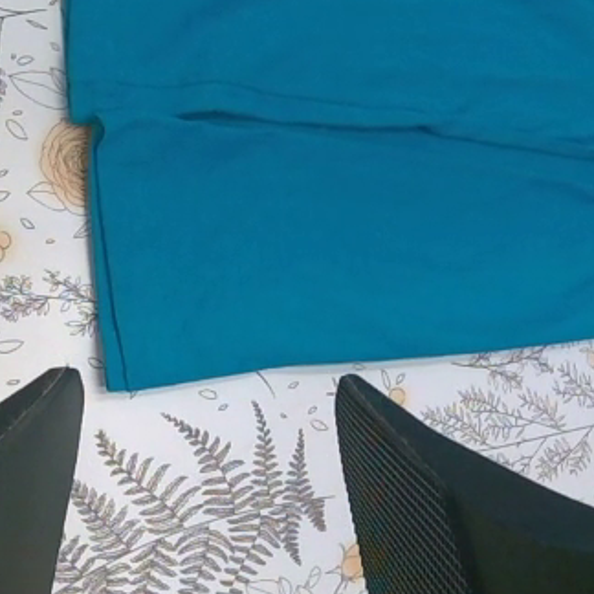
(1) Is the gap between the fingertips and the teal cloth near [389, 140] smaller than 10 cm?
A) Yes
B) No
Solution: B)
